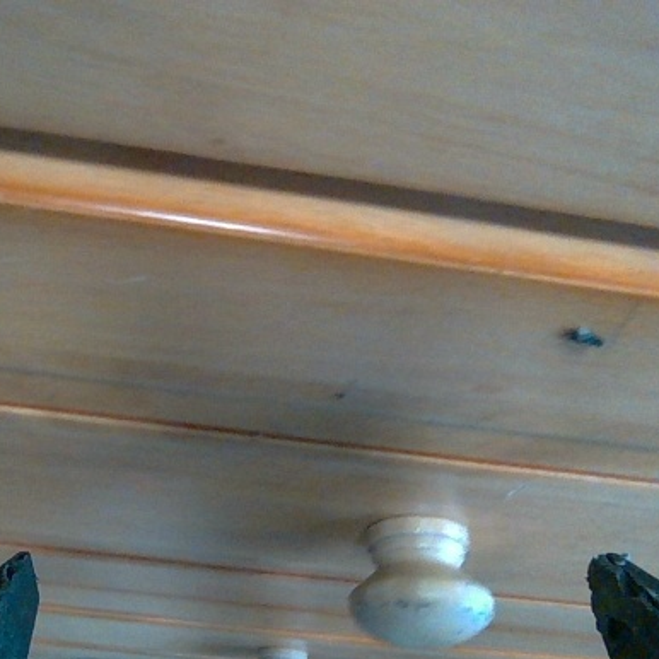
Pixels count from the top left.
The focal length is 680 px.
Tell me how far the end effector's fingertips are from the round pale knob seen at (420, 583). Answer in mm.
24
